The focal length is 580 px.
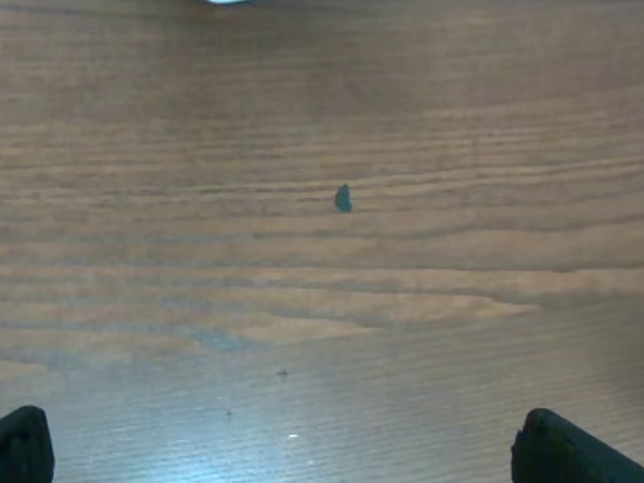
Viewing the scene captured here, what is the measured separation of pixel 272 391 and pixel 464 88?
21.7cm

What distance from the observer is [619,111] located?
386 millimetres

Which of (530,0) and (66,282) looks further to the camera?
(530,0)

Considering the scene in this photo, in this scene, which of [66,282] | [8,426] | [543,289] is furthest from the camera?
[543,289]

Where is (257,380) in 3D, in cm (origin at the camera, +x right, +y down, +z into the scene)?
(-3.7, 7.8, 32.5)

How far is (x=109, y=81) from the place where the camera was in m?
0.317

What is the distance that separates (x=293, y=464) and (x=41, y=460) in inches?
9.92

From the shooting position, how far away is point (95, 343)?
1.007 feet

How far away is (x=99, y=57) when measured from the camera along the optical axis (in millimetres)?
317

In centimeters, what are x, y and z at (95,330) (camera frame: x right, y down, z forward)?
(-12.4, 4.9, 30.7)

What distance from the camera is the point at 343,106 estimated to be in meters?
0.346

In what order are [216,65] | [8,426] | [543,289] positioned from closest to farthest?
[8,426] < [216,65] < [543,289]

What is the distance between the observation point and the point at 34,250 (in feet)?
0.994

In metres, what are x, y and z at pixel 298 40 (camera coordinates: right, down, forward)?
(-0.014, -0.120, 0.343)

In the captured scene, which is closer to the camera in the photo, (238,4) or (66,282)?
(66,282)

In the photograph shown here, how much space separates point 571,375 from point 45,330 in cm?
31.0

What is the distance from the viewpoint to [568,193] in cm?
37.4

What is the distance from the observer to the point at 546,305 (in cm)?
36.6

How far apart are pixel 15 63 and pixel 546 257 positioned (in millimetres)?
332

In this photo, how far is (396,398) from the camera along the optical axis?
34.2 cm

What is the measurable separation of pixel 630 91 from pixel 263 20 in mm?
242

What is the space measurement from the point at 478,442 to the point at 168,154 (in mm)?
248

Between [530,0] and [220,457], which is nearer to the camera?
[220,457]
